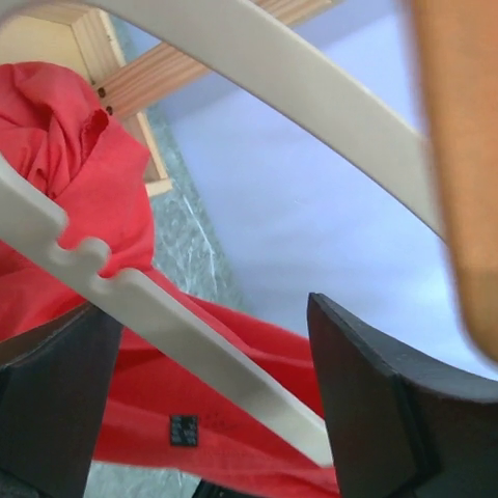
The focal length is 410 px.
> Is the garment at pixel x=49, y=125 left or right of the robot hand?
Left
> Forward distance along the approach axis, fingertips to the garment at pixel x=49, y=125?
Approx. 20.6 cm
